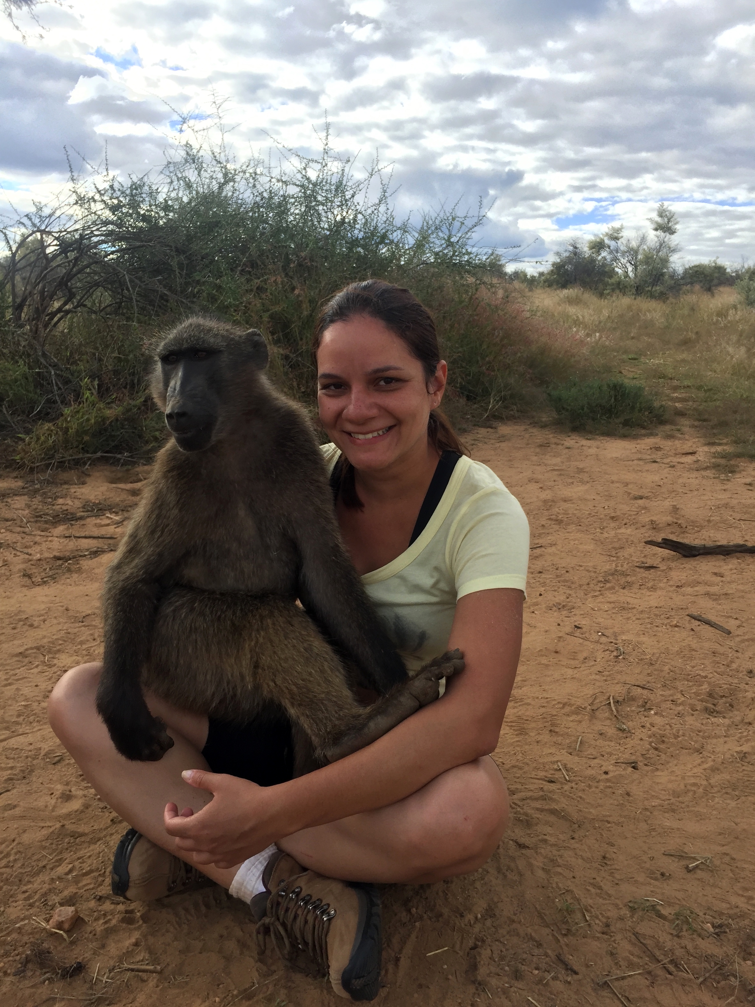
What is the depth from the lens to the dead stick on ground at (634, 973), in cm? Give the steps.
Edge pixels: (597, 982), (662, 964)
True span parallel to the image plane ≈ 14.6 cm
Span in the image = √((662 - 597)² + (982 - 964)²) = 67 px
Focal length ≈ 700 px
Depth = focal length · true span / span in the image = 700 · 14.6 / 67 = 152.5 cm
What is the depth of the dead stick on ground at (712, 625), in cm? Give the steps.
Edge pixels: (689, 613), (731, 633)
True span parallel to the image plane ≈ 21.0 cm
Span in the image = √((731 - 689)² + (633 - 613)²) = 47 px
Depth = focal length · true span / span in the image = 700 · 21.0 / 47 = 312.8 cm
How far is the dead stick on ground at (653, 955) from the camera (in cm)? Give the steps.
Edge pixels: (632, 931), (674, 975)
True span parallel to the image plane ≈ 13.8 cm
Span in the image = √((674 - 632)² + (975 - 931)²) = 61 px
Depth = focal length · true span / span in the image = 700 · 13.8 / 61 = 158.4 cm
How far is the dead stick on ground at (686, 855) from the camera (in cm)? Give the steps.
Edge pixels: (662, 853), (709, 856)
True span parallel to the image plane ≈ 12.6 cm
Span in the image = √((709 - 662)² + (856 - 853)²) = 47 px
Depth = focal length · true span / span in the image = 700 · 12.6 / 47 = 187.7 cm
